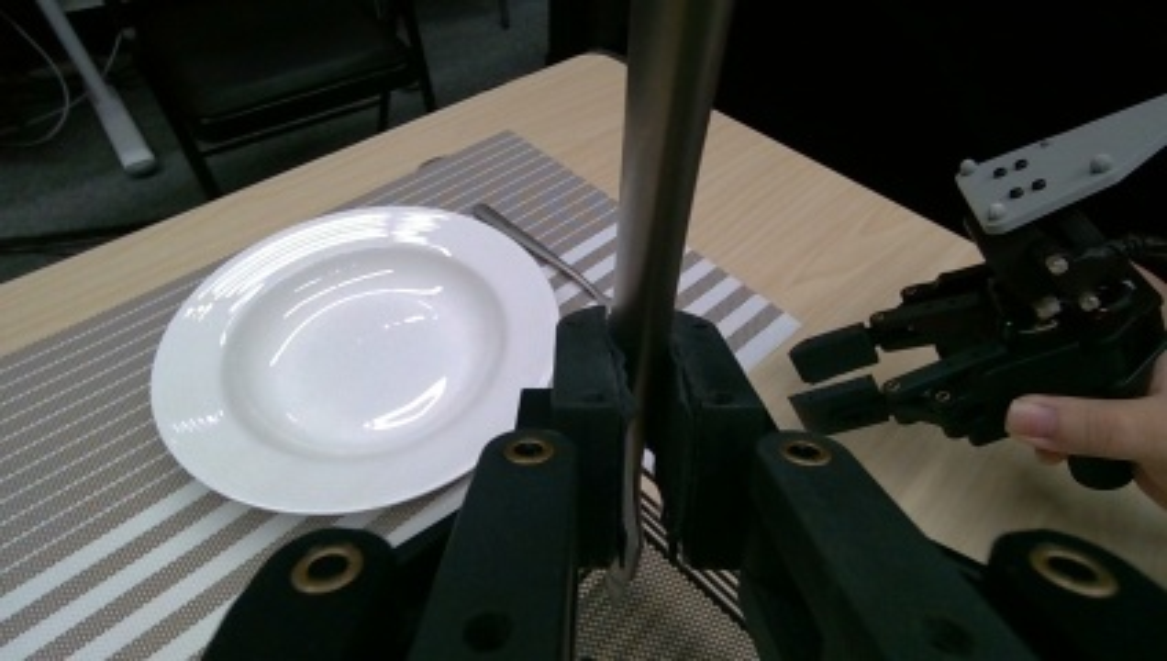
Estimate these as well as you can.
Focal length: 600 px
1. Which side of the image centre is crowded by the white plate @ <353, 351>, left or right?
left
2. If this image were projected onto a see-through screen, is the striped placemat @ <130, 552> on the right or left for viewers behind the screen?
right
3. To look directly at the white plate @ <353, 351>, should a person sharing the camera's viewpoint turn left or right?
left
